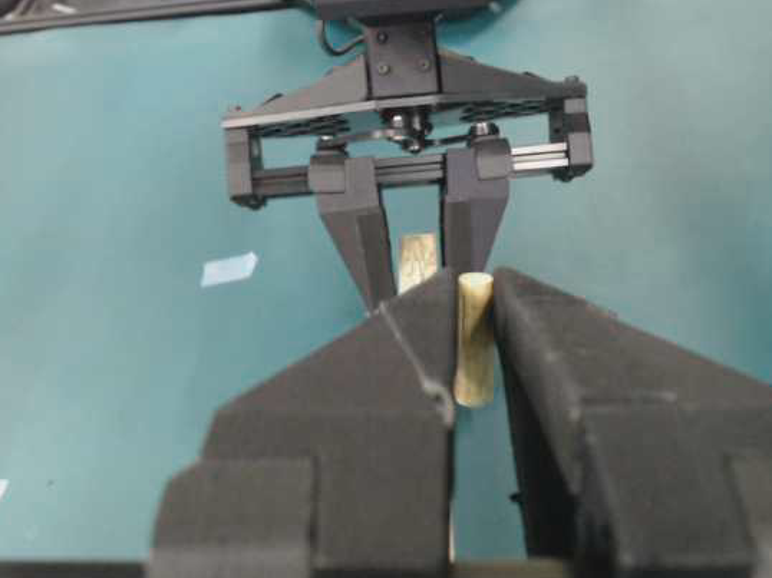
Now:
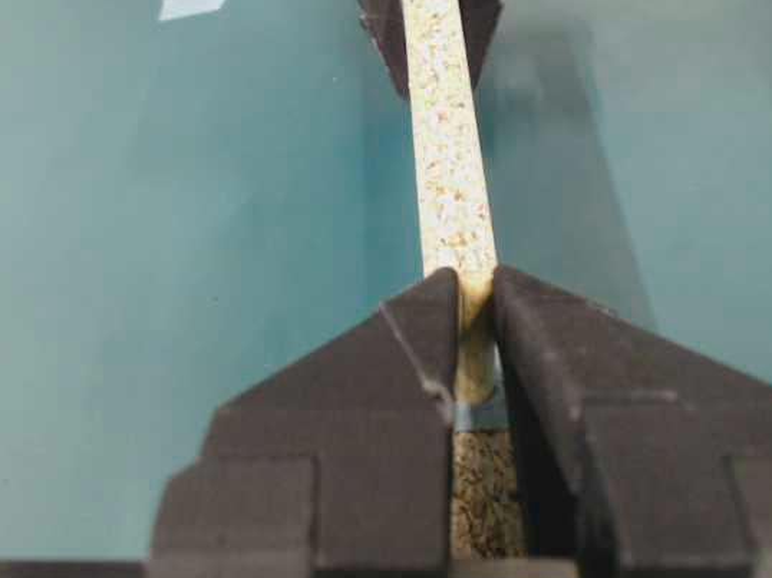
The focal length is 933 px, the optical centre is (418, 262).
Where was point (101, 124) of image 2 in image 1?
[151, 381]
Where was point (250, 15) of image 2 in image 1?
[274, 283]
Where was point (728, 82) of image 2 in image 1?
hidden
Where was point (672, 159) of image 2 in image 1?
hidden
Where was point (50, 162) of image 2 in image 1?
[110, 415]
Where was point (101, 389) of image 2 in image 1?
out of view
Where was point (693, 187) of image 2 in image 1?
hidden
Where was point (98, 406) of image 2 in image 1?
out of view
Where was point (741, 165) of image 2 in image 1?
hidden
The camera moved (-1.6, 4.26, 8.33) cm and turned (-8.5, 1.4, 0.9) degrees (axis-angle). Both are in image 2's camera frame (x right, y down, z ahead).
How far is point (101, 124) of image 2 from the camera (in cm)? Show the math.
In image 1: (151, 381)
Lens distortion: small
Corrected for the turn = (151, 381) rotated by (8.5, -1.4, -0.9) degrees = (129, 247)
Parallax in y = 247 - 124 = 123 px
Pixels from centre = 247 - 262 = -15 px
Depth = (focal length * move down - pixels from centre * move ahead) / parallax = (933 * 4.26 - (-15) * 8.33) / 123 = (3974.58 - (-124.95)) / 123 = 4099.53 / 123 = 33.3 cm
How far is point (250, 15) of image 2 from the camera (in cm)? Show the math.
In image 1: (274, 283)
Lens distortion: small
Corrected for the turn = (274, 283) rotated by (8.5, -1.4, -0.9) degrees = (249, 146)
Parallax in y = 146 - 15 = 131 px
Pixels from centre = 146 - 262 = -116 px
Depth = (focal length * move down - pixels from centre * move ahead) / parallax = (933 * 4.26 - (-116) * 8.33) / 131 = (3974.58 - (-966.28)) / 131 = 4940.86 / 131 = 37.7 cm
